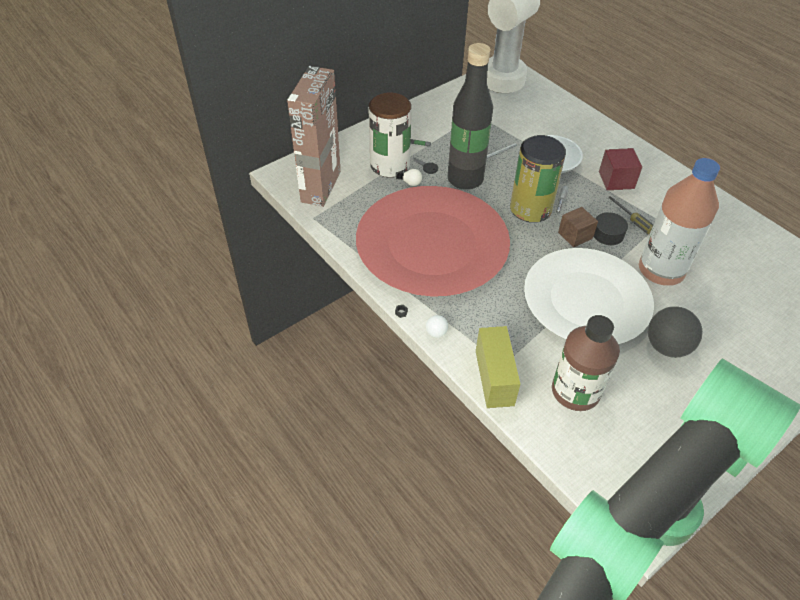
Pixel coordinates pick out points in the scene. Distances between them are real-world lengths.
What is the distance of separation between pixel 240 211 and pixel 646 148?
765mm

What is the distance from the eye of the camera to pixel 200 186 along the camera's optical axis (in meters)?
2.08

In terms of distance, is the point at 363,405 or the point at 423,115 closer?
the point at 423,115

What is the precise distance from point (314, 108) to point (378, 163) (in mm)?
191

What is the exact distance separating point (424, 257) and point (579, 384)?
12.31 inches

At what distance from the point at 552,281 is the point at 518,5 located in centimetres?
49.7

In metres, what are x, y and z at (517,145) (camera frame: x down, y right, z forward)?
(-0.265, 0.202, 1.216)

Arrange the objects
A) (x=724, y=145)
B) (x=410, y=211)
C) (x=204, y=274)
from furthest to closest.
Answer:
(x=724, y=145)
(x=204, y=274)
(x=410, y=211)

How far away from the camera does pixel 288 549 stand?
1399 millimetres

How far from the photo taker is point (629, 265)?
1022 mm

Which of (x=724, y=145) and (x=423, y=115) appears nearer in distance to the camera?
(x=423, y=115)

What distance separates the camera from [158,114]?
7.525 feet

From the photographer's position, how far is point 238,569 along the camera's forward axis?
137.3 cm

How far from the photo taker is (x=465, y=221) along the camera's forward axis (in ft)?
3.57

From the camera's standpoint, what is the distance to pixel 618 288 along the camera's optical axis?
1006mm

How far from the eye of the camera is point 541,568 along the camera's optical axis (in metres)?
1.38

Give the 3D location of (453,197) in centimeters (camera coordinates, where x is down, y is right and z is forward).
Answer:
(-16.1, 8.4, 111.2)
